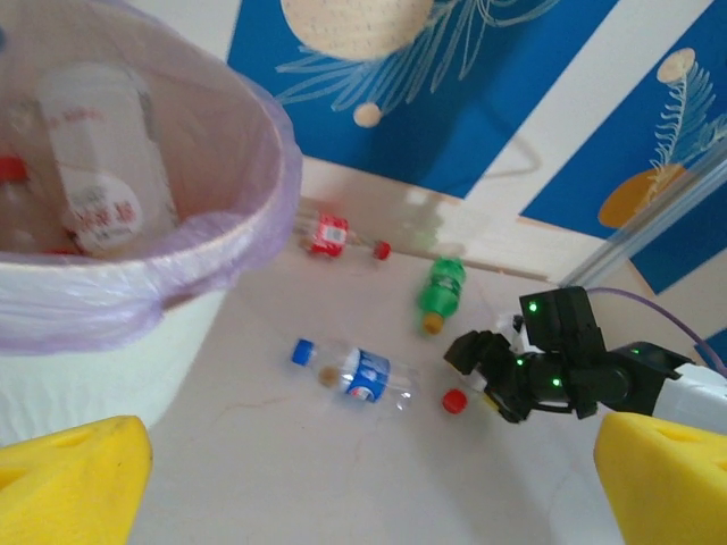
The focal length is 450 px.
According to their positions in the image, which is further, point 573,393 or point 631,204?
point 631,204

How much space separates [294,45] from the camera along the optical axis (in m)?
0.512

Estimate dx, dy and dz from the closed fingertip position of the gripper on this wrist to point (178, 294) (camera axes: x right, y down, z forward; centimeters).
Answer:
(-9.7, -2.3, 13.7)

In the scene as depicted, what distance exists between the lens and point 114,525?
83 mm

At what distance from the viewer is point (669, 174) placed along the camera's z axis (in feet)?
2.619

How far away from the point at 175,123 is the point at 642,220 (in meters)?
0.862

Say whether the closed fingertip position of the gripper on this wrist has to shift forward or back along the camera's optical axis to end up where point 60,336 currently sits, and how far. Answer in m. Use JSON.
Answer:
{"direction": "forward", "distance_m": 0.115}

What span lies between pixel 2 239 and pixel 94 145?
0.477 feet

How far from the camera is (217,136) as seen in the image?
0.365 m

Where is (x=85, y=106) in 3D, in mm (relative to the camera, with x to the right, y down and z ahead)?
(-177, -106, 282)

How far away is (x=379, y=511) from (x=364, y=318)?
0.852ft

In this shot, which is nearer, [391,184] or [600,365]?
[600,365]

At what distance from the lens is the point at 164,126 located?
0.374 meters

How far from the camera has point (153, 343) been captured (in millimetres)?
257

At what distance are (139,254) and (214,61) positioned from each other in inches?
8.12

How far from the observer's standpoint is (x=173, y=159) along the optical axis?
393 mm

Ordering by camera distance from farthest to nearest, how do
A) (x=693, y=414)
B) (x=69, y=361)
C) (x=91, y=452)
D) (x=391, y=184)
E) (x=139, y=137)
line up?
1. (x=391, y=184)
2. (x=693, y=414)
3. (x=139, y=137)
4. (x=69, y=361)
5. (x=91, y=452)

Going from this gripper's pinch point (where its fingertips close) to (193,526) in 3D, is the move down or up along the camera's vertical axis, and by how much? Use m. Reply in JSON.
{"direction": "down", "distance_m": 0.196}

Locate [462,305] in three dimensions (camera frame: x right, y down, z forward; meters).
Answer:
(0.172, 0.059, 0.780)

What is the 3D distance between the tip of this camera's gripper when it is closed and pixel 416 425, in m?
0.514

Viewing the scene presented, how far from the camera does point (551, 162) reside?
0.726 metres

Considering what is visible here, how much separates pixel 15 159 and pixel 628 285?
989 millimetres

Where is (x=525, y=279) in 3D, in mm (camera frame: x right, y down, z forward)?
(334, 17, 924)

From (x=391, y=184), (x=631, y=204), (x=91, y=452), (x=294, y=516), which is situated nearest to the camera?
(x=91, y=452)

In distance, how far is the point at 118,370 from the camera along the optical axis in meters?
0.265

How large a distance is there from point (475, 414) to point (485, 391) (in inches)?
2.86

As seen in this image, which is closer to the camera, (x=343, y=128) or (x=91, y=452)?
(x=91, y=452)
